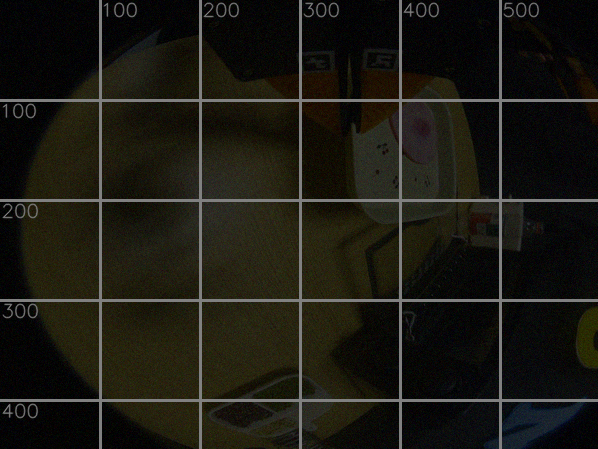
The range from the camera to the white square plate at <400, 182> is 0.180 m.
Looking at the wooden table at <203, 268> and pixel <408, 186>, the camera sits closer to the wooden table at <203, 268>.
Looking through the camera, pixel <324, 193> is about 0.219 m away.
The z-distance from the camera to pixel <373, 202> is 0.169 m.
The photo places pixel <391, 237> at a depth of 0.208 m.
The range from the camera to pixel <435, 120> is 0.187 m.
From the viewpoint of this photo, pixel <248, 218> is 0.180 m away.
